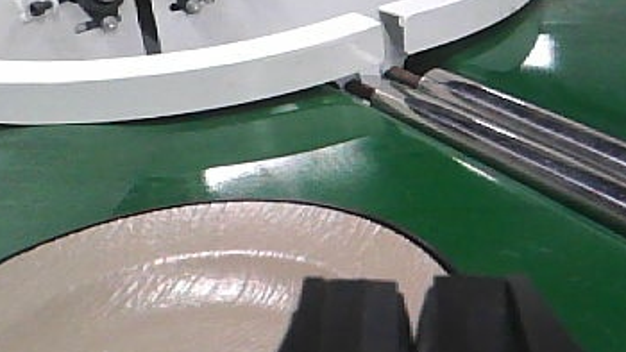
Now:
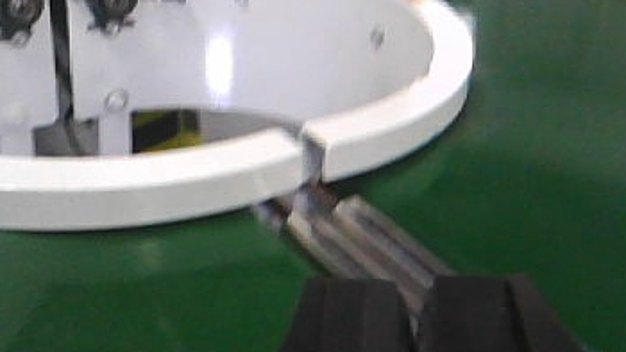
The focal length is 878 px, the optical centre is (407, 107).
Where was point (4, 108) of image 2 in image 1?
hidden
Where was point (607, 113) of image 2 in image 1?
out of view
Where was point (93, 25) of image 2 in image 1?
[176, 5]
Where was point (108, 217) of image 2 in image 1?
[203, 99]
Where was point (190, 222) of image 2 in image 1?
[282, 100]
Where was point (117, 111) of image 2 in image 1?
hidden
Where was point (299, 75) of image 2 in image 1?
hidden
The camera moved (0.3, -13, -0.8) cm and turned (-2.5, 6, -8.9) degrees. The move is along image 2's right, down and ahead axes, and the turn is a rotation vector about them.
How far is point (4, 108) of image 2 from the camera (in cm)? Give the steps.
Same point in image 1: hidden, so can't triangulate
Estimated depth ≈ 102.8 cm
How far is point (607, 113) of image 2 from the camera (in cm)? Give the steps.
Same point in image 1: out of view, so can't triangulate
Estimated depth ≈ 86.1 cm
